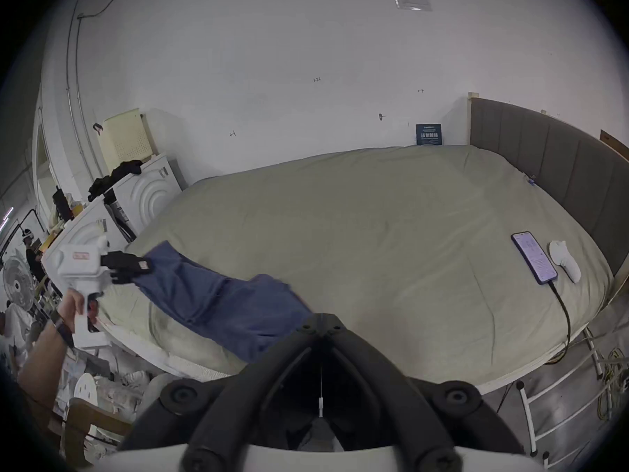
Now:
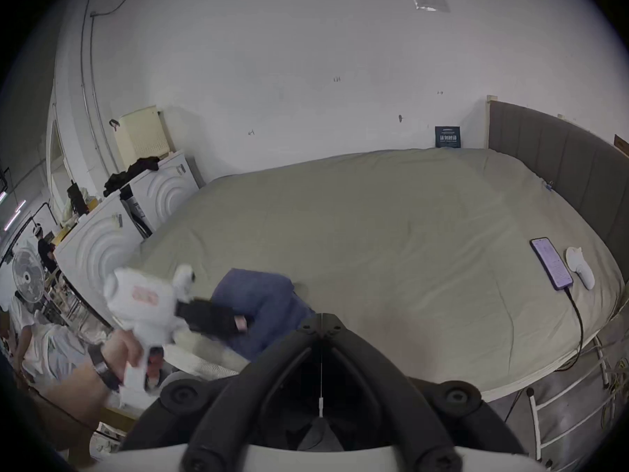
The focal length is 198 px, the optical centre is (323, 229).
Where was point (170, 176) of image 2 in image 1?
[153, 179]
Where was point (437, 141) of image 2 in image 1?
[418, 139]
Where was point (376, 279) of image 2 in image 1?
[352, 276]
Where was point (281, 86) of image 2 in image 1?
[262, 87]
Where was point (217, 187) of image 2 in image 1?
[199, 188]
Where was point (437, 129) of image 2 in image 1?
[418, 127]
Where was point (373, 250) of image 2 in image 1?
[350, 248]
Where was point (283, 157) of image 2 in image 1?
[265, 158]
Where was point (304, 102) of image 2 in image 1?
[285, 103]
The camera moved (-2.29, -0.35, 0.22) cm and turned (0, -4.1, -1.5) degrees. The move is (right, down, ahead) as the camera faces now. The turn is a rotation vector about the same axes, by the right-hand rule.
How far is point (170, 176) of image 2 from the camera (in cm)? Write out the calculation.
In image 1: (153, 179)
Lens distortion: too large to triangulate
Depth ≈ 111.8 cm
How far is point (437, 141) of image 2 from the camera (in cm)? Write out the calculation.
In image 1: (418, 139)
Lens distortion: too large to triangulate
Depth ≈ 103.2 cm
